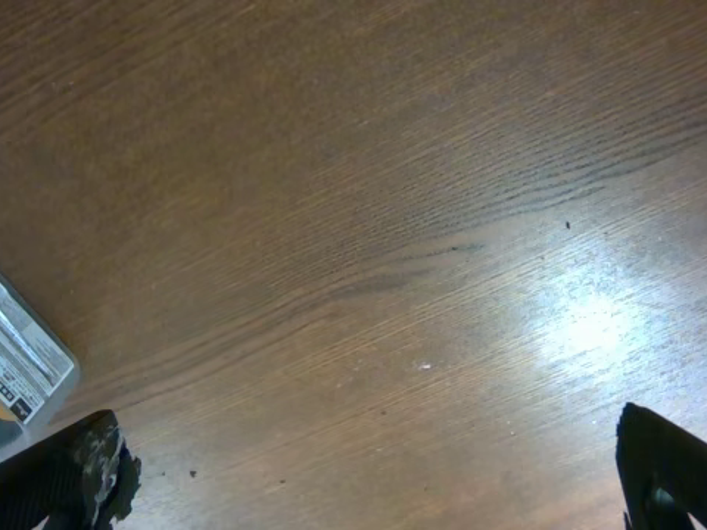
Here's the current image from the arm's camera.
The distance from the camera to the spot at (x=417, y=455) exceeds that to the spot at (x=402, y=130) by 8.0 centimetres.
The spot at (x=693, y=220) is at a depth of 28.8 centimetres.
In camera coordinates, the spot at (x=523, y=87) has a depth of 25.4 centimetres.
